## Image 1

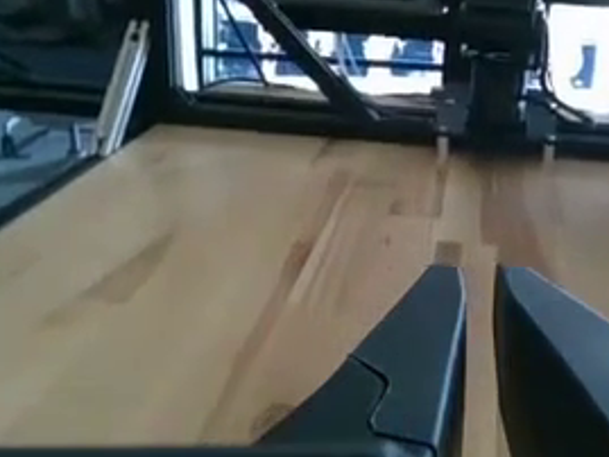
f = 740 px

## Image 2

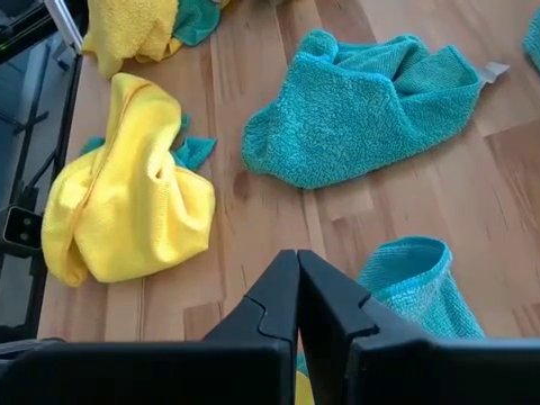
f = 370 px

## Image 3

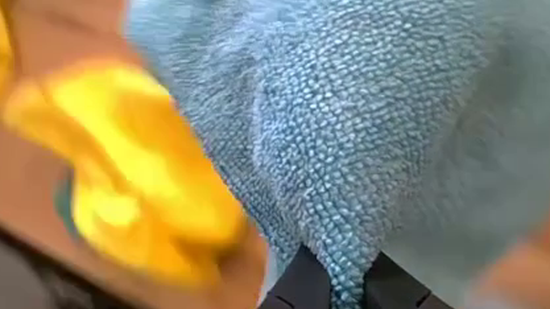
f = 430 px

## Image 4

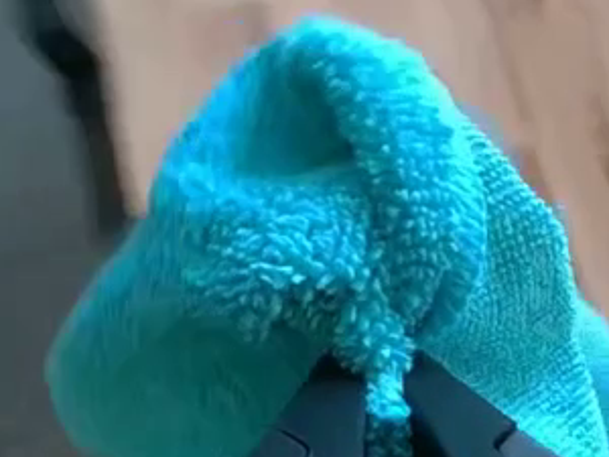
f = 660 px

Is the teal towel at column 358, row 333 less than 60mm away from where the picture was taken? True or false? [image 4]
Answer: False.
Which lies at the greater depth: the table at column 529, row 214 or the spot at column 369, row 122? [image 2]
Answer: spot at column 369, row 122
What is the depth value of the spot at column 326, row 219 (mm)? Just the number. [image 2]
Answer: 294
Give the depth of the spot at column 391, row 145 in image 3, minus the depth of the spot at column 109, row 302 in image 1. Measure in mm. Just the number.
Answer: -383
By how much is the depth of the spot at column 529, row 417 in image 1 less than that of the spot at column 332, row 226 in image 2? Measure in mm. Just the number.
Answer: 204
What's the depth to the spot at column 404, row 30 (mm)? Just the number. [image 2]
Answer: 334
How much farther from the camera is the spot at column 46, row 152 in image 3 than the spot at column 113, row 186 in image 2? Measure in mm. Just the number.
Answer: 93
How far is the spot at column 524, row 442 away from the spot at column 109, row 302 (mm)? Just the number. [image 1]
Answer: 415
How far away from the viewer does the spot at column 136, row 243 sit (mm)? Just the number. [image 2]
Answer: 317
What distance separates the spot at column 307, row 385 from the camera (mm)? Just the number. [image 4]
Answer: 88
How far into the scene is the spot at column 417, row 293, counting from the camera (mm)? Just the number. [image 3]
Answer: 72
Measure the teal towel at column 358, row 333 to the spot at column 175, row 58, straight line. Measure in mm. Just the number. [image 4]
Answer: 321
